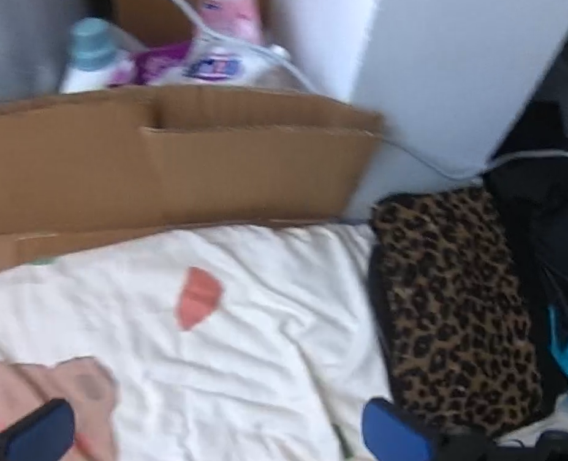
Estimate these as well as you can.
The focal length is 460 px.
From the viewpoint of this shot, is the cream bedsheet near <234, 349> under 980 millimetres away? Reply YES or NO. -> YES
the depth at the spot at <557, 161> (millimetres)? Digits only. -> 646
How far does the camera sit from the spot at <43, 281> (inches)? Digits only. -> 19.8
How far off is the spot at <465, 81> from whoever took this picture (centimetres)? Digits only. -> 44.8
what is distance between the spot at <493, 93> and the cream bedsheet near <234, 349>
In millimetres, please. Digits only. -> 418
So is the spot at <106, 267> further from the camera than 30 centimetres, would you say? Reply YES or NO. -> YES
